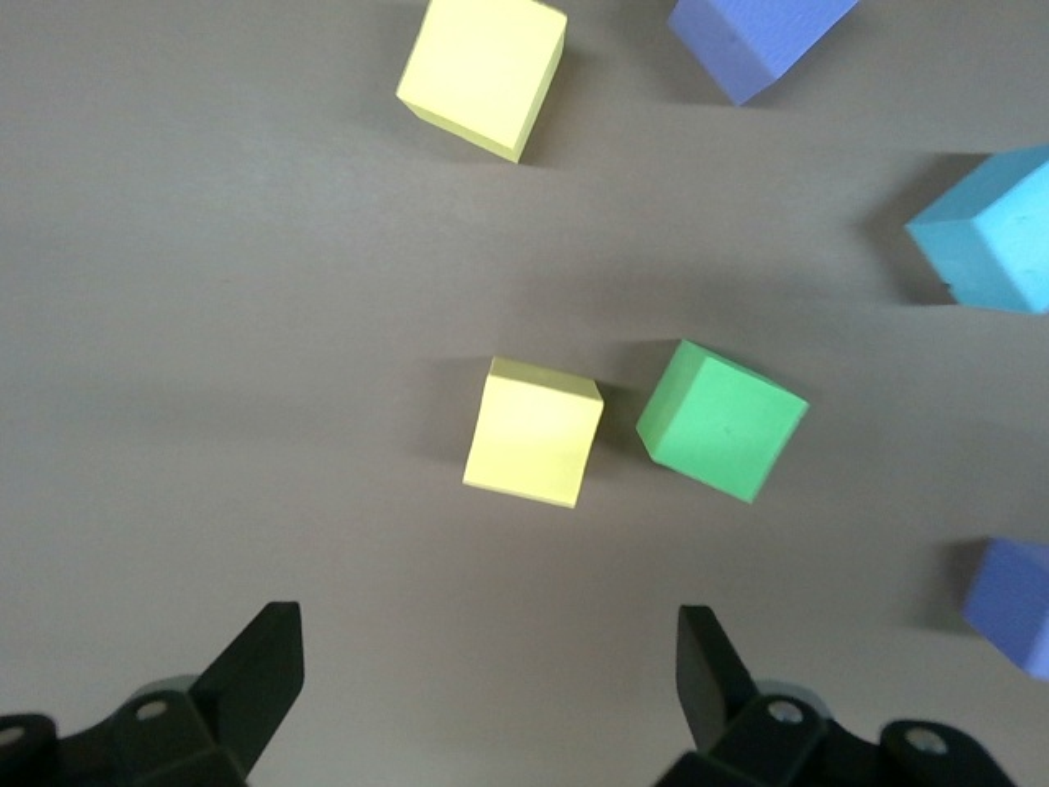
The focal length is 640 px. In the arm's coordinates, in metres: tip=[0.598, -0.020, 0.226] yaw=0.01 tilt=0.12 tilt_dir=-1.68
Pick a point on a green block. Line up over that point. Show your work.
Green block: pixel (715, 422)
Going straight down, the gripper lands at: (514, 451)
Gap right in the picture ≈ 0.105 m
Gap up in the picture ≈ 0.014 m
Picture right, in the arm's axes = (cos(yaw), sin(yaw)) = (cos(0.01), sin(0.01)) = (1.000, 0.010)
Picture up, in the arm's axes = (-sin(yaw), cos(yaw)) = (-0.010, 1.000)
Move = gap right × picture right + gap up × picture up = 0.105 × (1.000, 0.010) + 0.014 × (-0.010, 1.000) = (0.105, 0.015) m
New position = tip + move = (0.598, -0.020) + (0.105, 0.015) = (0.703, -0.005) m
Distance to move = √(0.105² + 0.015²) = 0.106 m
Lined up to begin with (within 0.02 m)? 0.106 ≥ 0.02, so no
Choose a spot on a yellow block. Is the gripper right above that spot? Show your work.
Yellow block: pixel (536, 422)
Going straight down, the gripper lands at: (514, 451)
Gap right in the picture ≈ 0.012 m
Gap up in the picture ≈ 0.016 m
Picture right, in the arm's axes = (cos(yaw), sin(yaw)) = (cos(0.01), sin(0.01)) = (1.000, 0.010)
Picture up, in the arm's axes = (-sin(yaw), cos(yaw)) = (-0.010, 1.000)
Move = gap right × picture right + gap up × picture up = 0.012 × (1.000, 0.010) + 0.016 × (-0.010, 1.000) = (0.012, 0.016) m
New position = tip + move = (0.598, -0.020) + (0.012, 0.016) = (0.610, -0.004) m
Distance to move = √(0.012² + 0.016²) = 0.02000 m
Lined up (within 0.02 m)? 0.02000 ≥ 0.02, so no
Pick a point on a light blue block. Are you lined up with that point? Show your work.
Light blue block: pixel (980, 233)
Going straight down, the gripper lands at: (514, 451)
Gap right in the picture ≈ 0.232 m
Gap up in the picture ≈ 0.108 m
Picture right, in the arm's axes = (cos(yaw), sin(yaw)) = (cos(0.01), sin(0.01)) = (1.000, 0.010)
Picture up, in the arm's axes = (-sin(yaw), cos(yaw)) = (-0.010, 1.000)
Move = gap right × picture right + gap up × picture up = 0.232 × (1.000, 0.010) + 0.108 × (-0.010, 1.000) = (0.231, 0.110) m
New position = tip + move = (0.598, -0.020) + (0.231, 0.110) = (0.829, 0.090) m
Distance to move = √(0.231² + 0.110²) = 0.256 m
Lined up (within 0.02 m)? 0.256 ≥ 0.02, so no
